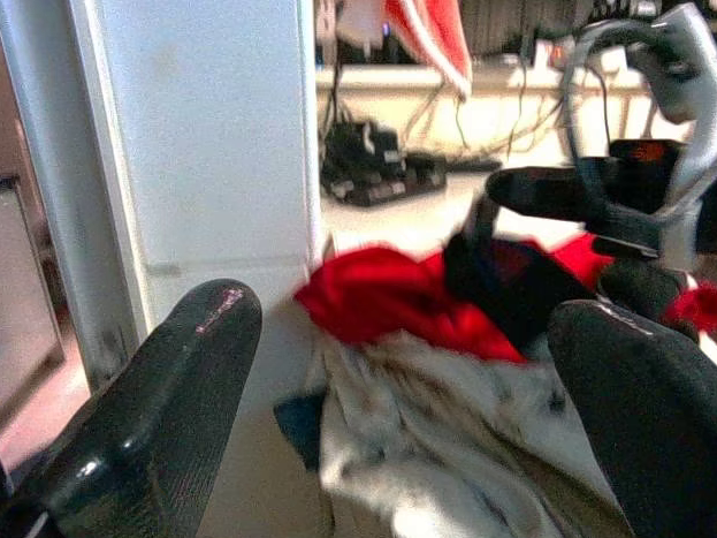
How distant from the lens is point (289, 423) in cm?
35.3

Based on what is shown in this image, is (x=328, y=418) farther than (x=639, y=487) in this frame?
Yes

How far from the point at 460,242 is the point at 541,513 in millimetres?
170

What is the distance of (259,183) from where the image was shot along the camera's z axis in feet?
1.115

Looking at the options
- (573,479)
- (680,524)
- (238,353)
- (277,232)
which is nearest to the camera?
(680,524)

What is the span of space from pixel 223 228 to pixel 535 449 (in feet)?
0.816

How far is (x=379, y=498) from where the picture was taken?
244 millimetres

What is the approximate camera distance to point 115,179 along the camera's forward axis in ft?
1.021

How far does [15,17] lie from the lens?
0.272 metres

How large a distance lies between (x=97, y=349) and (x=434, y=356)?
0.248m

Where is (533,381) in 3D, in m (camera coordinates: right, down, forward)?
(0.103, 0.067, 0.275)

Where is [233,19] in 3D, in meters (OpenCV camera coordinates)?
(-0.081, -0.161, 0.302)

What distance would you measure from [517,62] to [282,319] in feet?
3.115

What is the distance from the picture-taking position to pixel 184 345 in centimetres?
7.1

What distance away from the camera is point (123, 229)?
1.068 feet

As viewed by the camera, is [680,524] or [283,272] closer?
[680,524]

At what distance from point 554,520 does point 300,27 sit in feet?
1.080

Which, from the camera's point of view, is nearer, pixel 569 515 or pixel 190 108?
pixel 569 515

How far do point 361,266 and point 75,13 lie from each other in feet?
0.779

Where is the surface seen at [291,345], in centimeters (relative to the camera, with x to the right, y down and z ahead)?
(-5.5, 6.3, 38.7)

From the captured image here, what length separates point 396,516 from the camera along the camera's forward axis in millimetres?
233

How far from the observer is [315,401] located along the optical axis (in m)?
0.367

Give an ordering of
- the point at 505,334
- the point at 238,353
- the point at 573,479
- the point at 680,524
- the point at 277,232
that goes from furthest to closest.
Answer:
the point at 277,232 → the point at 505,334 → the point at 573,479 → the point at 238,353 → the point at 680,524
